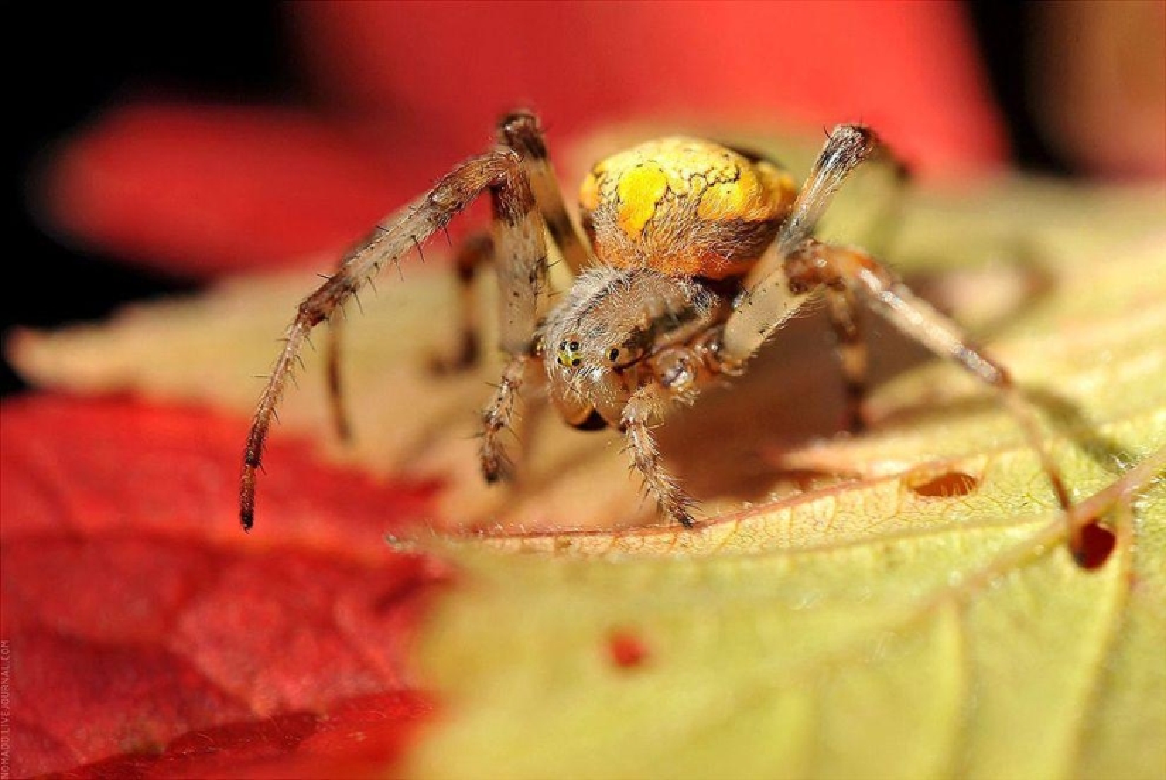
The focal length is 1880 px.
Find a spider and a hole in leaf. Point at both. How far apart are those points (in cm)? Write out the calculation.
Spider: at (642, 287), depth: about 5.9 cm
Hole in leaf: at (943, 485), depth: about 5.2 cm
Difference in the image plane: about 1.0 cm
Depth difference = 5.9 - 5.2 = 0.7 cm
Distance = sqrt(difference in the image plane^2 + depth difference^2) = sqrt(1.0^2 + 0.7^2) = 1.2 cm
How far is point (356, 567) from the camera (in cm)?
5.6
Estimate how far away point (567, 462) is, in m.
0.060
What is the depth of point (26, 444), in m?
0.060
